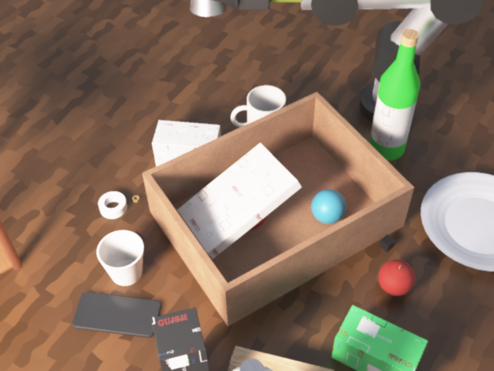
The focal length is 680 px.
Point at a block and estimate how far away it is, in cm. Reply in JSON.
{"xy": [387, 243], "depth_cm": 128.2}
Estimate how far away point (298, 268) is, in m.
1.199
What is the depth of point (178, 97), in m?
1.570
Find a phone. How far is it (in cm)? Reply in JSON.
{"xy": [116, 314], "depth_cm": 121.0}
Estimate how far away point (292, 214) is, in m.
1.349
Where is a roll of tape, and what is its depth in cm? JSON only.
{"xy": [115, 210], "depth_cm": 134.2}
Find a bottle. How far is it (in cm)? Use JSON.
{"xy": [397, 100], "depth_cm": 130.6}
